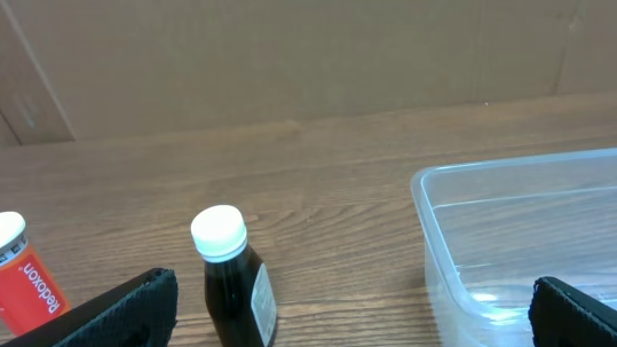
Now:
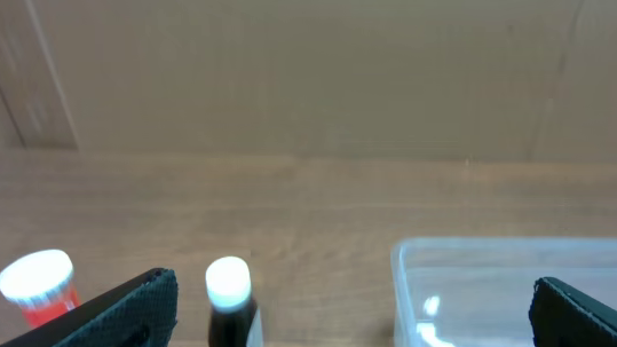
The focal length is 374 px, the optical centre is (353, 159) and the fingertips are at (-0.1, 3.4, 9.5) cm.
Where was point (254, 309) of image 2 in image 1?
[255, 263]
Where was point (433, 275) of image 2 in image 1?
[464, 206]
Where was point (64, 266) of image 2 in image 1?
[14, 225]
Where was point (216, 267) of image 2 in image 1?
[204, 217]
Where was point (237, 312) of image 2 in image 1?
[232, 264]
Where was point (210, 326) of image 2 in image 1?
[204, 287]
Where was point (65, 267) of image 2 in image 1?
[15, 226]
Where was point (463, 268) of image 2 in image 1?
[498, 194]
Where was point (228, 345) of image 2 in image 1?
[227, 305]
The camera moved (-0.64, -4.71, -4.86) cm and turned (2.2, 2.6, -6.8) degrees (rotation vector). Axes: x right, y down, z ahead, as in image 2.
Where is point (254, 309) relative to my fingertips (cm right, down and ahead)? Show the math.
Same point in image 1: (255, 263)
Lens distortion: small
Corrected for the turn = (255, 263) rotated by (-2.2, -2.6, 6.8) degrees = (223, 266)
Parallax in y = 266 - 309 = -43 px
Pixels from centre = 266 - 159 = 107 px
Depth = (focal length * move down - pixels from centre * move ahead) / parallax = (374 * (-4.71) - 107 * (-4.86)) / (-43) = (-1761.54 - (-520.02)) / (-43) = -1241.52 / (-43) = 28.9 cm
Right of the camera: about -7.6 cm
Down from the camera: about 11.7 cm
From the fingertips = (right, down, depth) - fingertips = (-7.6, 11.7, 28.9) - (-0.1, 3.4, 9.5) = (-7.5, 8.3, 19.4) cm
Between the fingers? no
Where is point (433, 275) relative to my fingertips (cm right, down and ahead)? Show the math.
Same point in image 1: (464, 206)
Lens distortion: small
Corrected for the turn = (464, 206) rotated by (-2.2, -2.6, 6.8) degrees = (439, 232)
Parallax in y = 232 - 275 = -43 px
Pixels from centre = 232 - 159 = 73 px
Depth = (focal length * move down - pixels from centre * move ahead) / parallax = (374 * (-4.71) - 73 * (-4.86)) / (-43) = (-1761.54 - (-354.78)) / (-43) = -1406.76 / (-43) = 32.7 cm
Right of the camera = (x - centre x) * depth / focal length = (433 - 353) * 32.7 / 374 = 7.0 cm
Down from the camera = (y - centre y) * depth / focal length = (275 - 159) * 32.7 / 374 = 10.1 cm
From the fingertips = (right, down, depth) - fingertips = (7.0, 10.1, 32.7) - (-0.1, 3.4, 9.5) = (7.1, 6.7, 23.2) cm
Between the fingers? no
